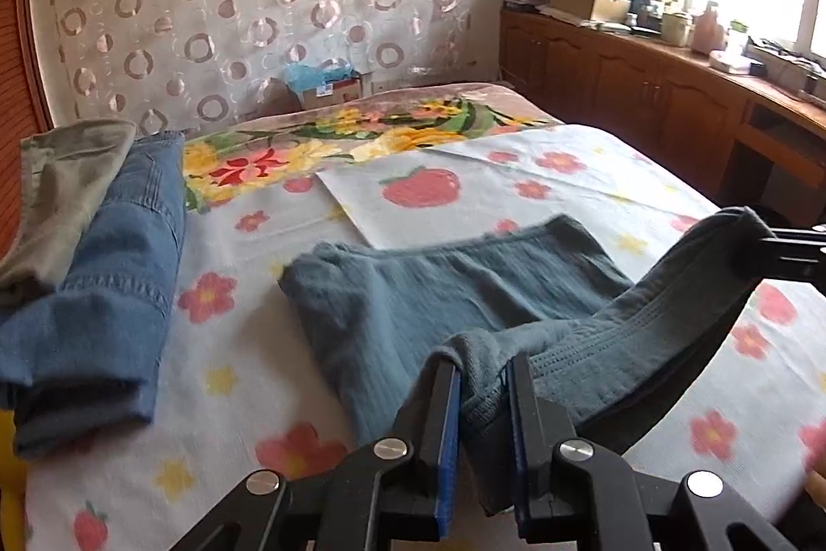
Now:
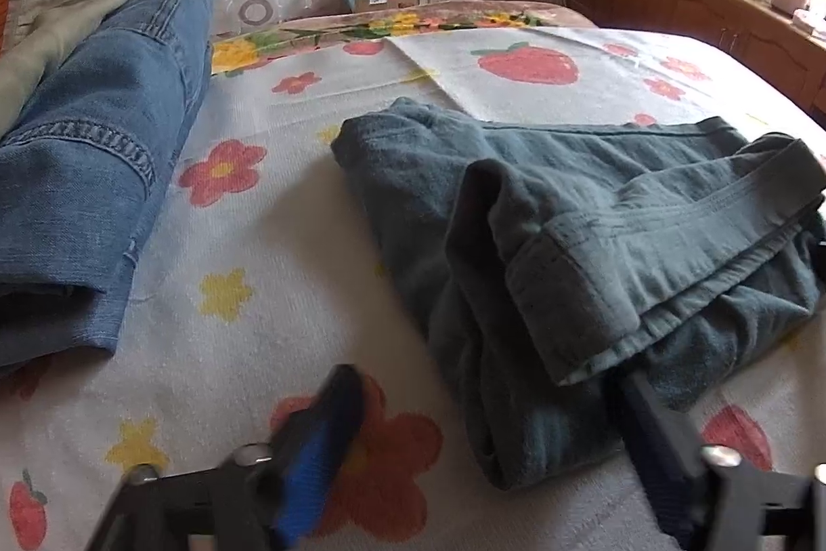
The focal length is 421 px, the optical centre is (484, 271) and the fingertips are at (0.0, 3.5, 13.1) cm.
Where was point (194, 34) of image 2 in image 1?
[175, 196]
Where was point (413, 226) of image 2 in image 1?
[327, 333]
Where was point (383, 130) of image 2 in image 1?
[307, 272]
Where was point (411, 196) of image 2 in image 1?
[325, 315]
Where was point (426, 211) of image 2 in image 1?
[333, 324]
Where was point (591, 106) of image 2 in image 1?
[463, 220]
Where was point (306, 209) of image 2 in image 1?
[265, 323]
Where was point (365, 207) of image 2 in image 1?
[300, 321]
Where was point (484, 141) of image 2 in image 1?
[373, 271]
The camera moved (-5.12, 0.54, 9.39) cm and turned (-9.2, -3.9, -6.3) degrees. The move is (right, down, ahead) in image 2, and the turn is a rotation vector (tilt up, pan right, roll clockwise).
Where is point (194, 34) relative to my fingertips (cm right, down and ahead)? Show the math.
Same point in image 1: (175, 196)
Lens distortion: too large to triangulate
Depth: about 15.9 cm
Right of the camera: about -15.6 cm
Down from the camera: about -12.8 cm
From the fingertips = (right, down, depth) - fingertips = (-15.6, -12.8, 15.9) - (0.0, 3.5, 13.1) = (-15.6, -16.3, 2.8) cm
Would closing now pinch that exact spot? no
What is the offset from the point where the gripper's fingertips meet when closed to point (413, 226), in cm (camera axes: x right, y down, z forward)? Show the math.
Same point in image 1: (327, 333)
Lens distortion: too large to triangulate
Depth: about 13.8 cm
Right of the camera = (x - centre x) * depth / focal length = (413 - 484) * 13.8 / 421 = -2.3 cm
Down from the camera = (y - centre y) * depth / focal length = (226 - 271) * 13.8 / 421 = -1.5 cm
From the fingertips = (right, down, depth) - fingertips = (-2.3, -1.5, 13.8) - (0.0, 3.5, 13.1) = (-2.3, -5.0, 0.7) cm
Would closing now pinch that exact spot? no
